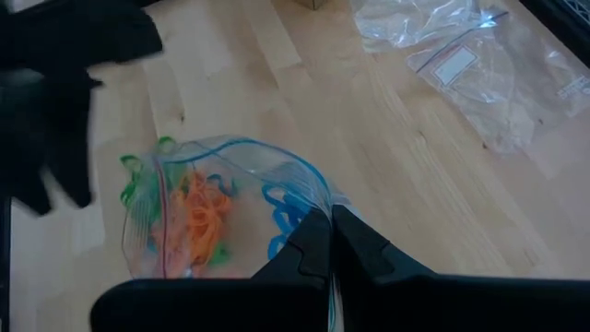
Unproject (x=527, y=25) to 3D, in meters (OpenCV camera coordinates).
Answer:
(0.293, -0.180, 0.376)

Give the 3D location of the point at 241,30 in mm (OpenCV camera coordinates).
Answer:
(-81, -200, 438)

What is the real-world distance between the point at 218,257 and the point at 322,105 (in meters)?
0.214

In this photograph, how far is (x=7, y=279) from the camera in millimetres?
342

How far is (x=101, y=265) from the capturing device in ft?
1.097

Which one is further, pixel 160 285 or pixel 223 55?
pixel 223 55

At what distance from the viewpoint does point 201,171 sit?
0.360 m

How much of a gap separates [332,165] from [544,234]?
218 mm

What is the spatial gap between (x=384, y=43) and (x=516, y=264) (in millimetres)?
293

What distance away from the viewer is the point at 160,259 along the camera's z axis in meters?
0.327

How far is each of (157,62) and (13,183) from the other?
12.23 inches

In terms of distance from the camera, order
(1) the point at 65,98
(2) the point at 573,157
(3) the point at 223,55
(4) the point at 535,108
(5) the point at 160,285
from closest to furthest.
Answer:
(5) the point at 160,285 < (1) the point at 65,98 < (2) the point at 573,157 < (4) the point at 535,108 < (3) the point at 223,55

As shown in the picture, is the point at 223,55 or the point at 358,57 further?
the point at 223,55

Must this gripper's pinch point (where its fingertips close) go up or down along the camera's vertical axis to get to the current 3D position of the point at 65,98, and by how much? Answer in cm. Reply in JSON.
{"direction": "up", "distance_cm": 5.8}

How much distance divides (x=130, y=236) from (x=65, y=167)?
0.196 metres

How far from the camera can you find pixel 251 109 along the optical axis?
0.385 meters

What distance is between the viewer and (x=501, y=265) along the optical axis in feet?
0.926

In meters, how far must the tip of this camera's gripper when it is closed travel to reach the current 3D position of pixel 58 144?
0.160

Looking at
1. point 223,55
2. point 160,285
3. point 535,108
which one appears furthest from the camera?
point 223,55

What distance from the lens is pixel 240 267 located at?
1.025ft

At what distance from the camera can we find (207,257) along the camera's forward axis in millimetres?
320

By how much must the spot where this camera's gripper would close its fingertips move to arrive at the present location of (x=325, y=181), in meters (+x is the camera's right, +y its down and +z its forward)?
(0.021, -0.003, 0.226)

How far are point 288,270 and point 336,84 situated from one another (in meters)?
0.348

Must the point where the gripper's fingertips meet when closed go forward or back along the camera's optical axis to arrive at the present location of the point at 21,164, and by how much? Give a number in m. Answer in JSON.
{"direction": "forward", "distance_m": 0.070}

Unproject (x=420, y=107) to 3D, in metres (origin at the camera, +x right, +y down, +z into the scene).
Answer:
(0.146, -0.070, 0.353)

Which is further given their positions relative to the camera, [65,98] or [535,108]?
[535,108]

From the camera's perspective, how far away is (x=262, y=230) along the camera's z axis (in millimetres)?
324
